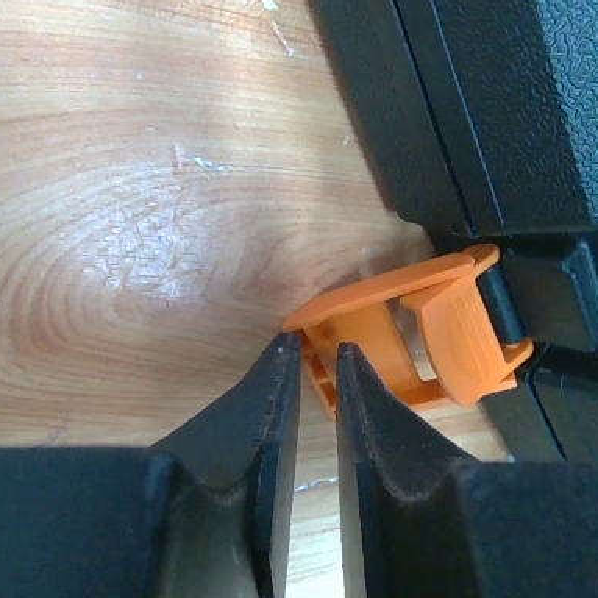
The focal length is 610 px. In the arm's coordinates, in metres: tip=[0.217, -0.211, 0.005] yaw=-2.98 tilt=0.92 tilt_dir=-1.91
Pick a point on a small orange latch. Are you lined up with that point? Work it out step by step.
Small orange latch: pixel (475, 366)
Going straight down, the gripper lands at: (314, 354)
Gap right in the image ≈ 0.027 m
Gap up in the image ≈ 0.000 m
Image right, in the arm's axes = (cos(yaw), sin(yaw)) = (cos(-2.98), sin(-2.98)) = (-0.987, -0.161)
Image up, in the arm's axes = (-sin(yaw), cos(yaw)) = (0.161, -0.987)
Move = gap right · image right + gap up · image up = 0.027 · (-0.987, -0.161) + 0.000 · (0.161, -0.987) = (-0.027, -0.004) m
Target = tip + move = (0.217, -0.211) + (-0.027, -0.004) = (0.190, -0.215) m
Distance to move = √((-0.027)² + (-0.004)²) = 0.027 m
Lined up (within 0.02 m)? 0.027 ≥ 0.02, so no
